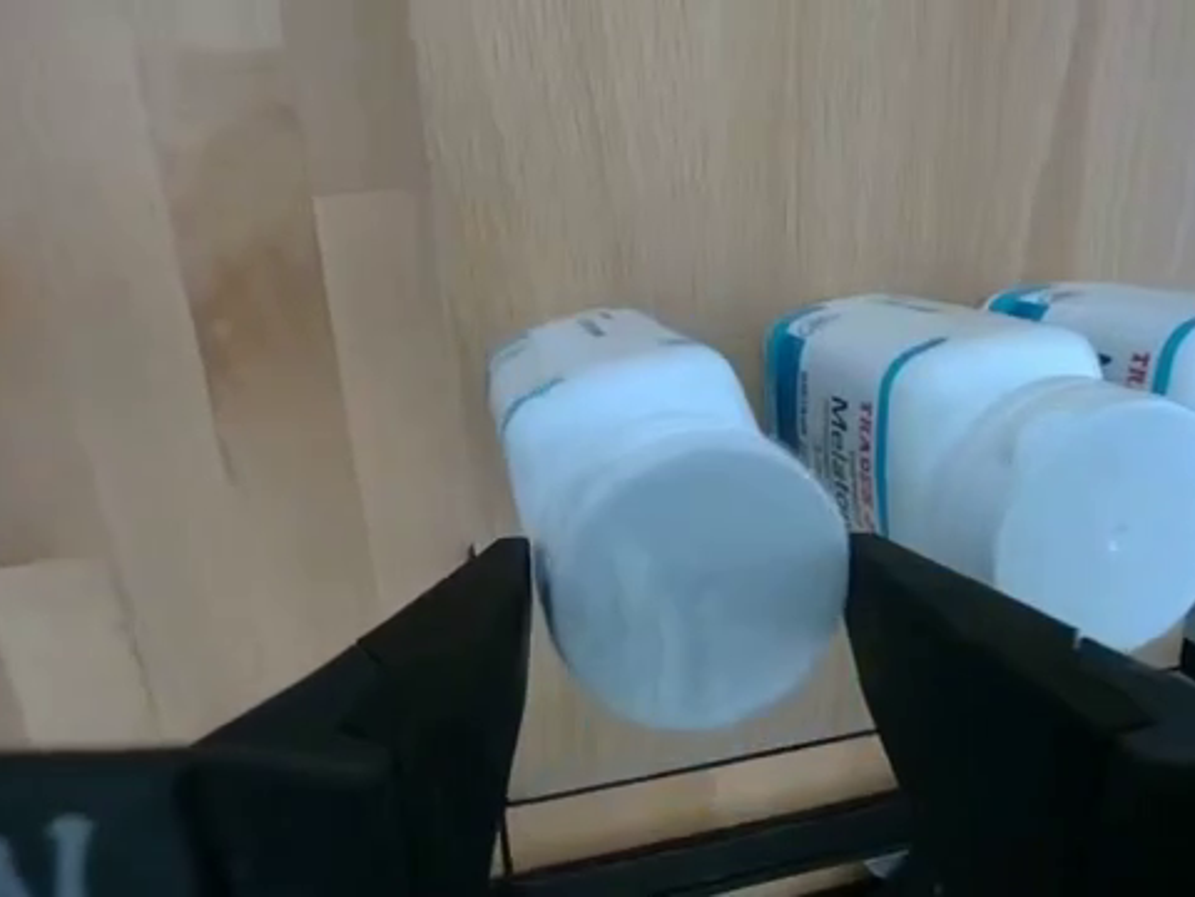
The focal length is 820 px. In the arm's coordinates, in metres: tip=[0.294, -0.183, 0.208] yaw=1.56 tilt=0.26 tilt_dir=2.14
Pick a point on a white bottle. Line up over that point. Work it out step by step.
White bottle: at (673, 539)
Going straight down, the gripper lands at: (684, 591)
Gap right in the picture ≈ -0.004 m
Gap up in the picture ≈ 0.010 m
Picture right, in the arm's axes = (cos(yaw), sin(yaw)) = (cos(1.56), sin(1.56)) = (0.011, 1.000)
Picture up, in the arm's axes = (-sin(yaw), cos(yaw)) = (-1.000, 0.011)
Move = gap right × picture right + gap up × picture up = -0.004 × (0.011, 1.000) + 0.010 × (-1.000, 0.011) = (-0.010, -0.004) m
Goal = tip + move = (0.294, -0.183) + (-0.010, -0.004) = (0.284, -0.187) m
Length of the move = √((-0.010)² + (-0.004)²) = 0.011 m
Lined up before moving (within 0.02 m)? 0.011 < 0.02, so yes
